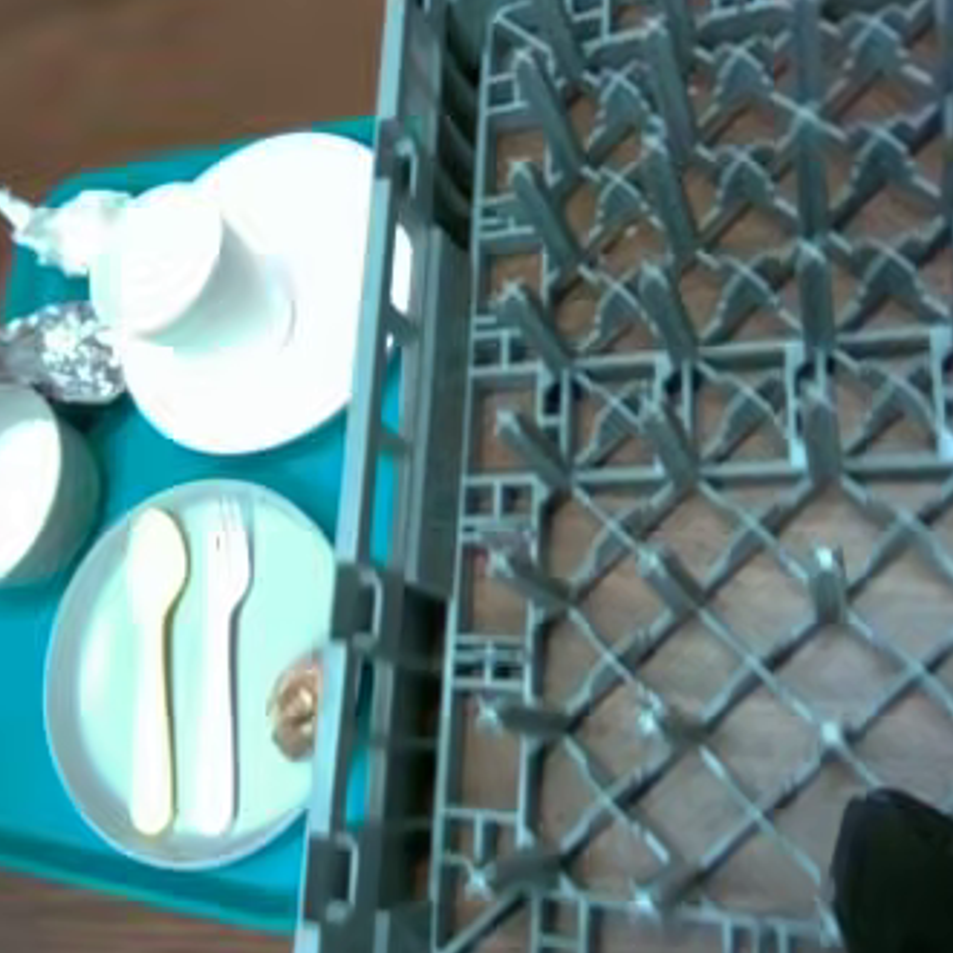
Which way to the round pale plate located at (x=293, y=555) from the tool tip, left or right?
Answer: left
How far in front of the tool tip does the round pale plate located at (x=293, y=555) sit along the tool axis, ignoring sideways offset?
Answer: 33.7 centimeters
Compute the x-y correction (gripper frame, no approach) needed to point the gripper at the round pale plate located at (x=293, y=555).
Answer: 5.3 centimeters left / 15.0 centimeters down
